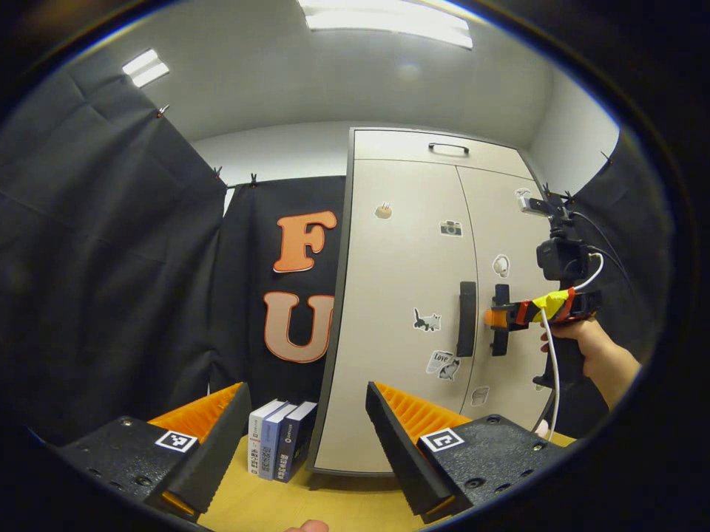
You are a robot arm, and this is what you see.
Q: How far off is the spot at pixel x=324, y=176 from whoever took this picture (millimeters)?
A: Roughly 1178 mm
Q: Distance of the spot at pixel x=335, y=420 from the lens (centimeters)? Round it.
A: Roughly 36 cm
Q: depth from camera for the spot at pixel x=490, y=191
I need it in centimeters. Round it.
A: Roughly 45 cm
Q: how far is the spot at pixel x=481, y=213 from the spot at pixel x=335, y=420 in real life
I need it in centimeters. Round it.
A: Roughly 55 cm
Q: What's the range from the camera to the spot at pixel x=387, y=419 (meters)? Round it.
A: Roughly 0.10 m
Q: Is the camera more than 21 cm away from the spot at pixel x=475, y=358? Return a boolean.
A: True
